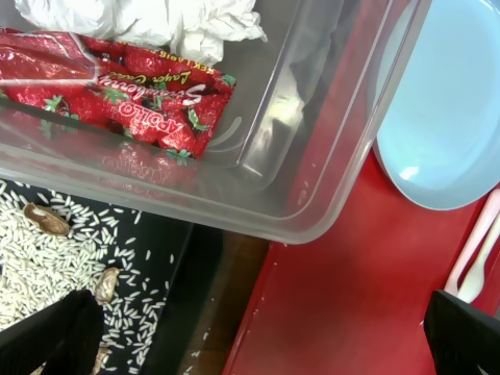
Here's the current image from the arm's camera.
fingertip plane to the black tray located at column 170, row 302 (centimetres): 10.3
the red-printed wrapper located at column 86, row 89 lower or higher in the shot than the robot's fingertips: higher
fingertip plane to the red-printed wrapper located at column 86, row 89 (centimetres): 10.4
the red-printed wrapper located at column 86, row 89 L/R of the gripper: left
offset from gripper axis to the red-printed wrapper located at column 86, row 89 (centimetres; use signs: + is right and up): -8.9, 4.3
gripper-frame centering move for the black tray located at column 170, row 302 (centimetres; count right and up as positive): -6.4, -10.0
